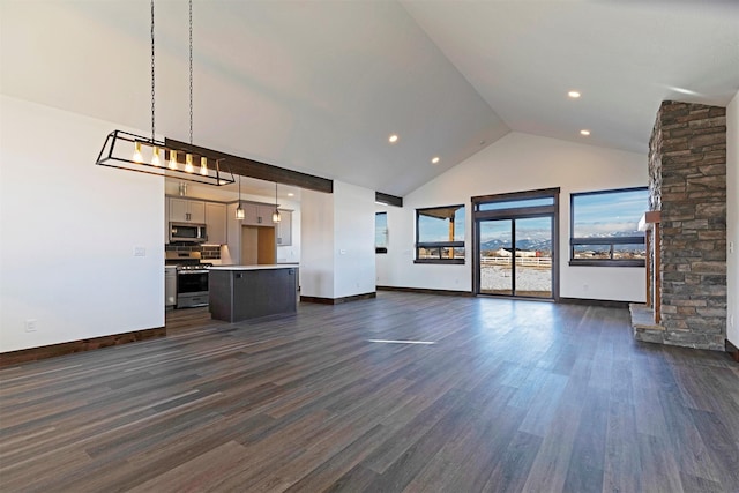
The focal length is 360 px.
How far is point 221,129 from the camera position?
5051 millimetres

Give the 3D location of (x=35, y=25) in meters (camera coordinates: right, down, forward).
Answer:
(-2.91, -1.92, 3.11)

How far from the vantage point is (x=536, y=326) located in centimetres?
548

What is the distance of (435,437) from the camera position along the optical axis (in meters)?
2.23

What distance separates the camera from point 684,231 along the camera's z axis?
14.4 ft

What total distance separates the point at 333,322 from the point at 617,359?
3.81 meters

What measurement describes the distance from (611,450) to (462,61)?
4.79 meters

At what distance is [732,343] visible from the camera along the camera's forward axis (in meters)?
3.95

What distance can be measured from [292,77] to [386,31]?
50.3 inches

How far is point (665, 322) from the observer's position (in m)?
4.47

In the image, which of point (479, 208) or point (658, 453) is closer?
point (658, 453)

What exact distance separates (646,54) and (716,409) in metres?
3.11

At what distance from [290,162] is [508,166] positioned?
16.9 feet

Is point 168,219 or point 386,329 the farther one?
point 168,219

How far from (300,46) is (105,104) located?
2338mm

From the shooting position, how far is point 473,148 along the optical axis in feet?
28.2

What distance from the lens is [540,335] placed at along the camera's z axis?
16.0ft

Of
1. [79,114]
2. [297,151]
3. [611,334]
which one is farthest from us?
[297,151]

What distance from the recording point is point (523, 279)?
8500 mm

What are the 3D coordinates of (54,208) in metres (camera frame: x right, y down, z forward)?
(-3.52, -0.43, 3.99)

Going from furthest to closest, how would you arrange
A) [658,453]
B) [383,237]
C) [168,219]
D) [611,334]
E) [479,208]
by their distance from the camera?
[383,237] → [479,208] → [168,219] → [611,334] → [658,453]

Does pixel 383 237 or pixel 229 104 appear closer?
pixel 229 104

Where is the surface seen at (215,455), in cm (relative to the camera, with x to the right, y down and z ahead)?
(-87, 118, 202)
